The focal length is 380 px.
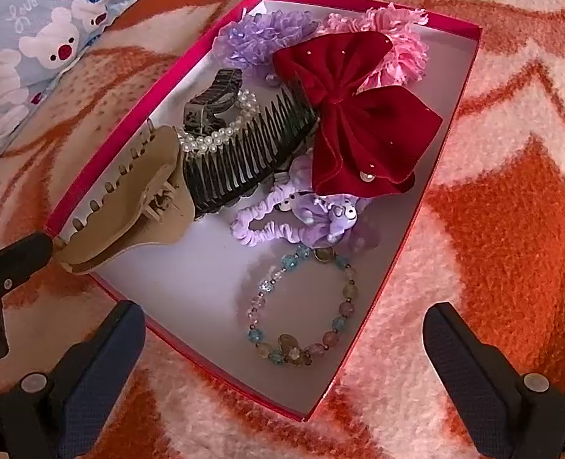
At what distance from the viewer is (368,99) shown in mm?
199

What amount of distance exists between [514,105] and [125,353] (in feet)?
0.92

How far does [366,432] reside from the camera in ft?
0.53

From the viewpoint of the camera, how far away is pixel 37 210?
0.851 ft

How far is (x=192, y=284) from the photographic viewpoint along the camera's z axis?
214 millimetres

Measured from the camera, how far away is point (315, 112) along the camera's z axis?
20.4 centimetres

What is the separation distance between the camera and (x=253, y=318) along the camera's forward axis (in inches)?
7.75

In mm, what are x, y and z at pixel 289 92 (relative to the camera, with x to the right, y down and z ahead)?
(4, -82, 217)

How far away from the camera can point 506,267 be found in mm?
186

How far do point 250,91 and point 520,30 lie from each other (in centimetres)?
24.1

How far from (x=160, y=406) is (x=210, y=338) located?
47 mm

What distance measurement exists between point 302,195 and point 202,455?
5.83 inches

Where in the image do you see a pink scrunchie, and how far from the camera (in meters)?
[395,44], 0.213 meters

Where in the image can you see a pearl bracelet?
(221, 136)

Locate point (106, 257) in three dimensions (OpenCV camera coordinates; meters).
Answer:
(-0.098, 0.017, 0.194)

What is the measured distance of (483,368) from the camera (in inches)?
3.11

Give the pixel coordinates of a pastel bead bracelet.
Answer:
(304, 306)

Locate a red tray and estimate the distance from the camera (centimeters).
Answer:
[151,105], 26.9 centimeters

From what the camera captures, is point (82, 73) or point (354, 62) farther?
point (82, 73)

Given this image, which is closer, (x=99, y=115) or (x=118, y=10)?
(x=99, y=115)

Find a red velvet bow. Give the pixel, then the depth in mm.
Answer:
(359,123), 197 mm

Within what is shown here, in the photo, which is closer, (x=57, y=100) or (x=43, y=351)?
(x=43, y=351)
